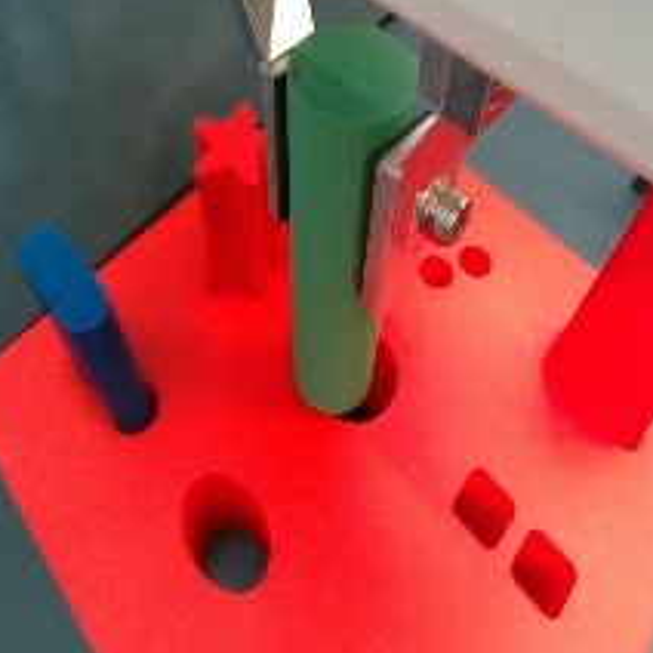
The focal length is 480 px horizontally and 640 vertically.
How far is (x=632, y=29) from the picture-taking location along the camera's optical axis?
59mm

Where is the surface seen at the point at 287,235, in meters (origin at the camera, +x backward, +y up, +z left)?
(-0.219, 0.031, 0.018)

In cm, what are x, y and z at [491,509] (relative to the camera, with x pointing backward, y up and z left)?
(-19.2, -5.4, -6.5)

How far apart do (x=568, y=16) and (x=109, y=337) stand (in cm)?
13.6

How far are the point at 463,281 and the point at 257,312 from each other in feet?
0.308

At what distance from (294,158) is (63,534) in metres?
0.127

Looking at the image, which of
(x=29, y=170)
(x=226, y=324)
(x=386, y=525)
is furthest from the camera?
(x=29, y=170)

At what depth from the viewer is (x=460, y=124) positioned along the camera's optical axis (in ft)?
0.354

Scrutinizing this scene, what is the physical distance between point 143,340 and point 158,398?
0.022m

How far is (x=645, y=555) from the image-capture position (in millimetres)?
173

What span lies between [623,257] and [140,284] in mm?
186

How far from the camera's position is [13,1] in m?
0.239

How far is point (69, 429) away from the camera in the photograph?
0.592 ft

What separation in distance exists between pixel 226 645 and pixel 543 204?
0.276 meters

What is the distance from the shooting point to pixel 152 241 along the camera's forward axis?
222mm

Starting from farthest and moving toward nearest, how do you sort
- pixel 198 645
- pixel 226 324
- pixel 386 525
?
pixel 226 324 > pixel 386 525 > pixel 198 645

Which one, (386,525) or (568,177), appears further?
(568,177)

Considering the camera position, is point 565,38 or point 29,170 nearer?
point 565,38

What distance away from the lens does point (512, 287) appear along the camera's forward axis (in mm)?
222

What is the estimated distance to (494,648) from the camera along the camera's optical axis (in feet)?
0.515

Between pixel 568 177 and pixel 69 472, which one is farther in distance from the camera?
pixel 568 177

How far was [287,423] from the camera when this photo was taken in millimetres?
187

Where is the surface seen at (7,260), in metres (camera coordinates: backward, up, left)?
(-0.242, 0.026, 0.165)
